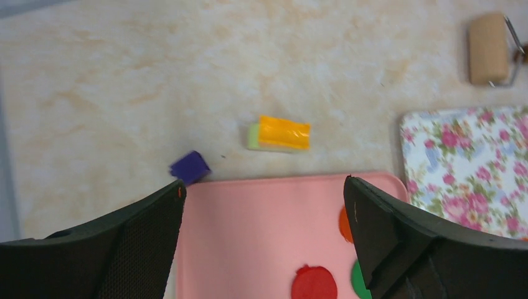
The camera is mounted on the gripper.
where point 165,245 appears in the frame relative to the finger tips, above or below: Below.
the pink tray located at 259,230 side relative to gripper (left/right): Left.
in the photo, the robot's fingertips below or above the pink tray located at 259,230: Above.
